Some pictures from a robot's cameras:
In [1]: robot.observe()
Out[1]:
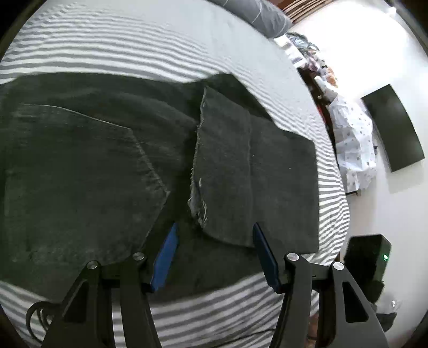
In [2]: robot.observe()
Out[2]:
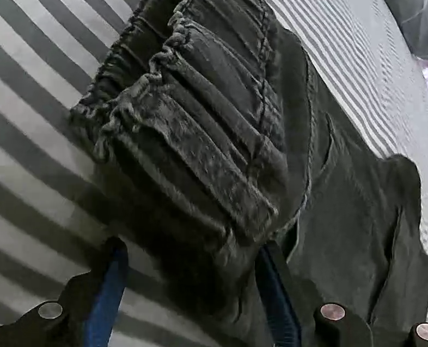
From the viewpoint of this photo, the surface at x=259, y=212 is 101 millimetres away.
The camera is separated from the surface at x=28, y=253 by 93 millimetres.
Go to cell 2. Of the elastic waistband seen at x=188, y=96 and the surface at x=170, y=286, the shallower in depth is the elastic waistband seen at x=188, y=96.
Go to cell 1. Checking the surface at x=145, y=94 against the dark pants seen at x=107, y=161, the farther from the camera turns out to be the surface at x=145, y=94.
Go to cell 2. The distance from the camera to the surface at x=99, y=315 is 74 millimetres.
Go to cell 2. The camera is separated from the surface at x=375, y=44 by 480 millimetres.
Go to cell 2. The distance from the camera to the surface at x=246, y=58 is 115 millimetres.
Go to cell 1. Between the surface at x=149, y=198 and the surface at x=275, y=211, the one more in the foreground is the surface at x=149, y=198.
